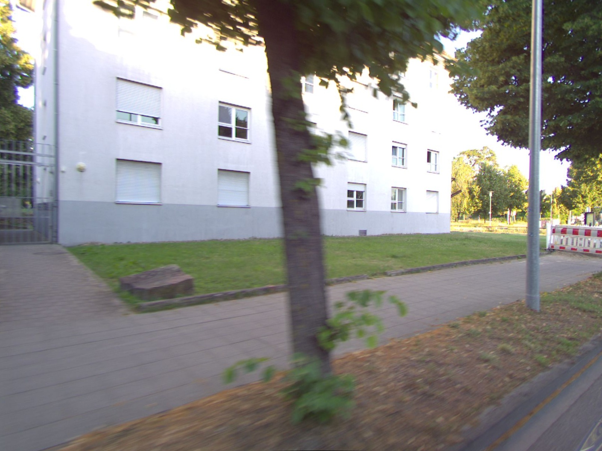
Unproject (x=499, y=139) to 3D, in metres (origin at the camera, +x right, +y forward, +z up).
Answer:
(5.02, 9.19, 2.10)

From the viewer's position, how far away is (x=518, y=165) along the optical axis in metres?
67.5

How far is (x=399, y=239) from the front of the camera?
17.5 meters

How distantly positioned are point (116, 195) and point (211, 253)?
4.97 m

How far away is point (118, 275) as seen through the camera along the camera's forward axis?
7.53 metres

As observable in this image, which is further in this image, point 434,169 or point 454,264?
point 434,169

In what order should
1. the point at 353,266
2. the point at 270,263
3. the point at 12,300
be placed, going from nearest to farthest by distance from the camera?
the point at 12,300 → the point at 353,266 → the point at 270,263

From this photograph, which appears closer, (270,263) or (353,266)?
(353,266)

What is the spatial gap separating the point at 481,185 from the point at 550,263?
49.4 meters

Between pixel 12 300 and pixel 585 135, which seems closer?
pixel 12 300

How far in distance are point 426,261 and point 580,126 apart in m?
4.95

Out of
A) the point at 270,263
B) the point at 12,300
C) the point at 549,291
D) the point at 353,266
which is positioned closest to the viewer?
the point at 12,300

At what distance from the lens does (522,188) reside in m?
65.5

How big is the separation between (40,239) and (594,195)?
47.1 meters

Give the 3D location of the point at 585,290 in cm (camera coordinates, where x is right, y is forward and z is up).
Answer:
(576, 730, -127)

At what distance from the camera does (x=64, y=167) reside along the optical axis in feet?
40.3

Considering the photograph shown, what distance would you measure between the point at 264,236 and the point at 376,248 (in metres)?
5.94

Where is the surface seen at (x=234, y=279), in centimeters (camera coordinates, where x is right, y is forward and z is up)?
(-125, 715, -99)

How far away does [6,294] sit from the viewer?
5835 mm

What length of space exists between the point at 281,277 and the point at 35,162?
967 centimetres

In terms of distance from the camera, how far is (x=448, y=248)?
13.4 m

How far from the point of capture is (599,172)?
124 feet

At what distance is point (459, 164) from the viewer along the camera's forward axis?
57.4m
